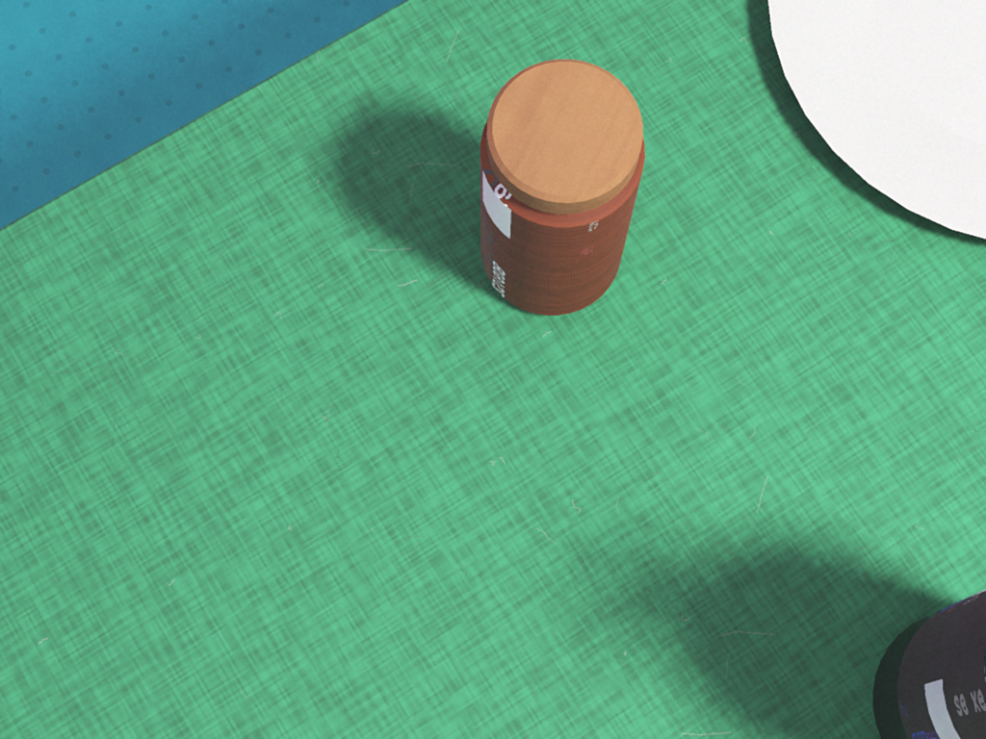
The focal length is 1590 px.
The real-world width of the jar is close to 58 mm.
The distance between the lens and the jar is 562 mm.
